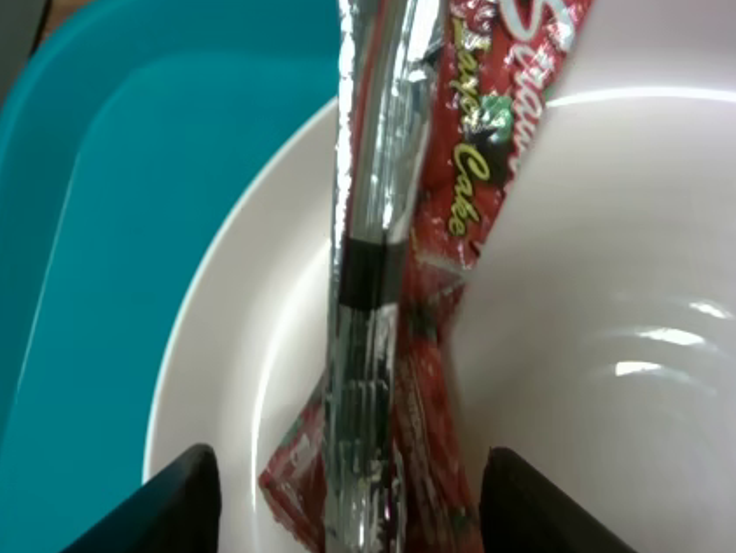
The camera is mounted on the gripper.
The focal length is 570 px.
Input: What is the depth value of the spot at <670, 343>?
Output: 10.8 cm
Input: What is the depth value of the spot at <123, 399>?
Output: 13.9 cm
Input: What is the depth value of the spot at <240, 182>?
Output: 14.0 cm
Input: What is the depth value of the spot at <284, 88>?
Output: 14.1 cm
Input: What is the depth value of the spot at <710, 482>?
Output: 10.3 cm
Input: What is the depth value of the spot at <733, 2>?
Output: 9.9 cm
